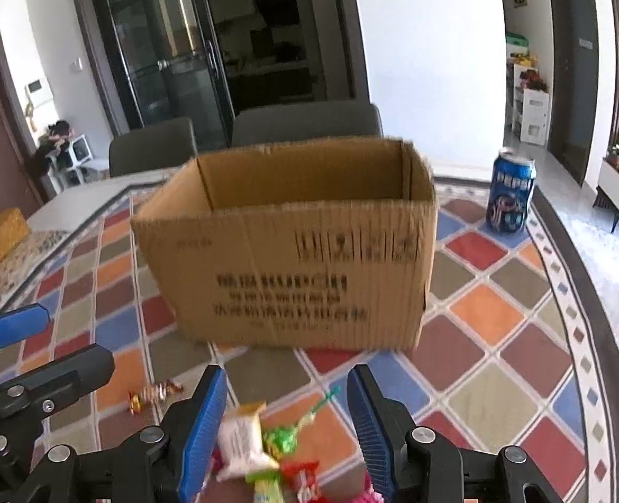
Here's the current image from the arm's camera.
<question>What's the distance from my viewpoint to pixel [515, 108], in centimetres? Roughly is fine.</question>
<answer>283 centimetres or so.</answer>
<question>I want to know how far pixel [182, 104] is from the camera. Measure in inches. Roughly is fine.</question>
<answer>It's roughly 65 inches from the lens.</answer>
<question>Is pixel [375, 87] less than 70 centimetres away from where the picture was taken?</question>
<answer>nope</answer>
